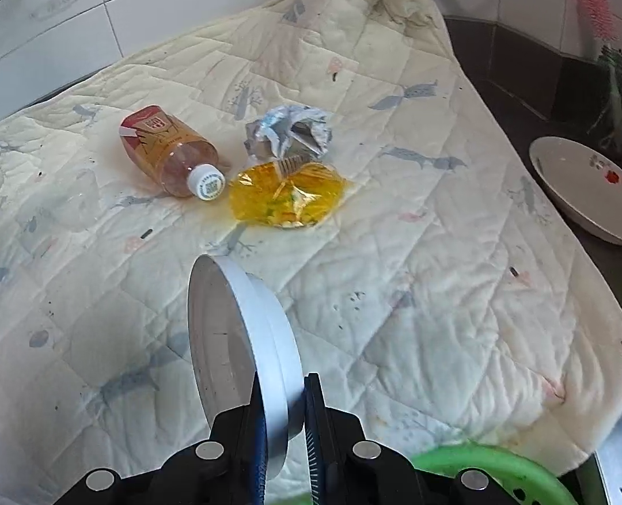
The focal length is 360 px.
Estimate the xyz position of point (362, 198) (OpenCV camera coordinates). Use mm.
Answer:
(47, -49, 317)

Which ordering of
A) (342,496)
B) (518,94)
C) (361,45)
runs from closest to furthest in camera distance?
(342,496), (361,45), (518,94)

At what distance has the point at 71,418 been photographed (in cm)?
19.0

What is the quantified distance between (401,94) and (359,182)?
0.163 metres

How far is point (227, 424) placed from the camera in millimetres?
83

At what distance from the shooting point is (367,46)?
0.397 metres

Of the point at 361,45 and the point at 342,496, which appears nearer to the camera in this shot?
the point at 342,496

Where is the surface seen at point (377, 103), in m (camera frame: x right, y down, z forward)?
(0.084, -0.184, 0.406)

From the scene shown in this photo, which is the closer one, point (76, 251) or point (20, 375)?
point (20, 375)

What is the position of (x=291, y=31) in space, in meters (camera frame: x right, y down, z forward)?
(-0.018, -0.280, 0.384)

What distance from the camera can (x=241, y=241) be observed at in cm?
29.1

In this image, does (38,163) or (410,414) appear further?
(38,163)

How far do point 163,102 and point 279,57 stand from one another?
18.3cm

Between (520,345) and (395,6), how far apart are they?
1.316ft

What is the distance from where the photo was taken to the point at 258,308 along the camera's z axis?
0.105 m

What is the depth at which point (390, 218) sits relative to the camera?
0.296 metres

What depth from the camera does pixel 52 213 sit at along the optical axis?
360mm

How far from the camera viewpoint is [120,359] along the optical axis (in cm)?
22.3

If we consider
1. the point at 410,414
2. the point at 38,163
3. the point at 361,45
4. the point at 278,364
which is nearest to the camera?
the point at 278,364

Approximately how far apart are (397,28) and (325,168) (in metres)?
0.280

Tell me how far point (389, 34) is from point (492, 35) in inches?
10.79

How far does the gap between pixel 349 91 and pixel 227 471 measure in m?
0.444

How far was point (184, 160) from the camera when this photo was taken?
299mm
